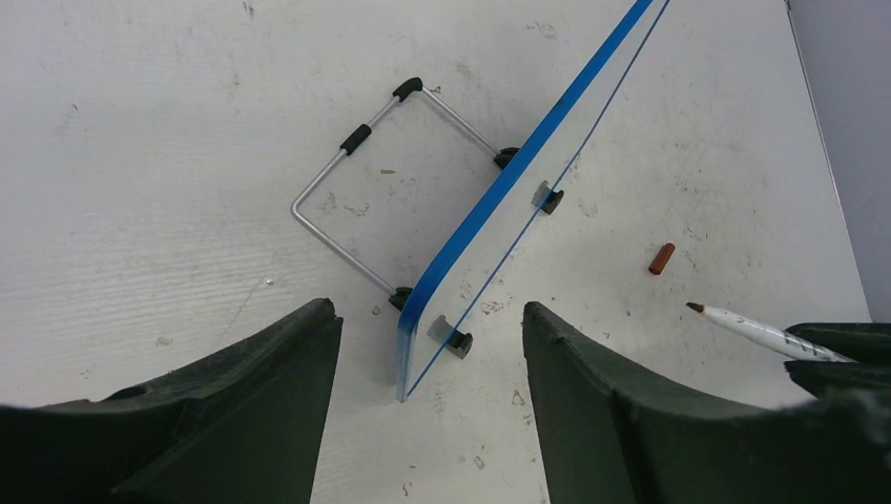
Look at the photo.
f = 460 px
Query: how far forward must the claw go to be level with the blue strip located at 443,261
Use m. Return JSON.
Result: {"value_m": 0.005}
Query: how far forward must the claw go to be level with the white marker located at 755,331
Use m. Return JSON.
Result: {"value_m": 0.021}
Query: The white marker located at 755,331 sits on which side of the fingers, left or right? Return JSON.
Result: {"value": "right"}
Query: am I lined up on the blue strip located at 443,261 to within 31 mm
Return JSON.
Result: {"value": true}
